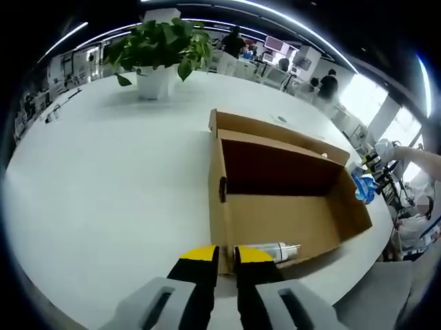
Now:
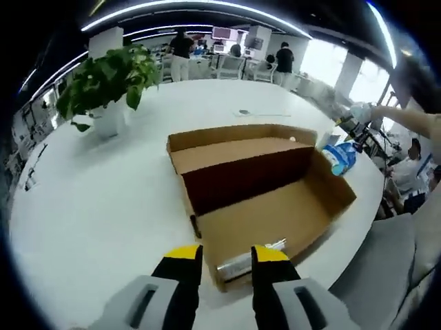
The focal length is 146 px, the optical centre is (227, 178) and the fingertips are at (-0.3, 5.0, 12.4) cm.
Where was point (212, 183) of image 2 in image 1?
[248, 164]
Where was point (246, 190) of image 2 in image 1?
[273, 185]
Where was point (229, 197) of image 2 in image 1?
[256, 187]
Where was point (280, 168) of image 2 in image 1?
[309, 175]
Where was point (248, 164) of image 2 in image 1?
[284, 159]
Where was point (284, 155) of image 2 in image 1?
[317, 164]
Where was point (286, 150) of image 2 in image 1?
[320, 158]
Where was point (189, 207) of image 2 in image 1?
[222, 169]
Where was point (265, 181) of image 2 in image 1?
[292, 183]
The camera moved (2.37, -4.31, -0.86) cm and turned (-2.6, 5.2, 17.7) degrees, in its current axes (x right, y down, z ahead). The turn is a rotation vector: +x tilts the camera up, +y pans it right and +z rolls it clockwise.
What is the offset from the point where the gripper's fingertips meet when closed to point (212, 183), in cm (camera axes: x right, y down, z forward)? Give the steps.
Match in image 1: (248, 164)
Lens distortion: small
With the camera's turn undone = (248, 164) rotated by (2.6, -5.2, -17.7) degrees = (229, 154)
Shift in y = 154 - 183 = -29 px
Pixels from centre = 154 - 178 = -24 px
Depth = (focal length · move down - pixels from centre · move ahead) / shift = (146 · (-4.31) - (-24) · (-0.86)) / (-29) = (-629.26 - 20.64) / (-29) = -649.9 / (-29) = 22.4 cm
Right of the camera = (x - centre x) · depth / focal length = (212 - 227) · 22.4 / 146 = -2.3 cm
Down from the camera = (y - centre y) · depth / focal length = (183 - 178) · 22.4 / 146 = 0.8 cm
From the fingertips = (right, down, depth) - fingertips = (-2.3, 0.8, 22.4) - (-0.3, 5.0, 12.4) = (-2.0, -4.2, 10.0) cm
Between the fingers? no
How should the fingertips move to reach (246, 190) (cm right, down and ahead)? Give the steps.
Match in image 1: (273, 185)
Lens distortion: small
With the camera's turn undone = (273, 185) rotated by (2.6, -5.2, -17.7) degrees = (258, 166)
Shift in y = 166 - 190 = -24 px
Pixels from centre = 166 - 178 = -12 px
Depth = (focal length · move down - pixels from centre · move ahead) / shift = (146 · (-4.31) - (-12) · (-0.86)) / (-24) = (-629.26 - 10.32) / (-24) = -639.58 / (-24) = 26.6 cm
Right of the camera = (x - centre x) · depth / focal length = (246 - 227) · 26.6 / 146 = 3.5 cm
Down from the camera = (y - centre y) · depth / focal length = (190 - 178) · 26.6 / 146 = 2.2 cm
From the fingertips = (right, down, depth) - fingertips = (3.5, 2.2, 26.6) - (-0.3, 5.0, 12.4) = (3.8, -2.8, 14.2) cm
Between the fingers? no
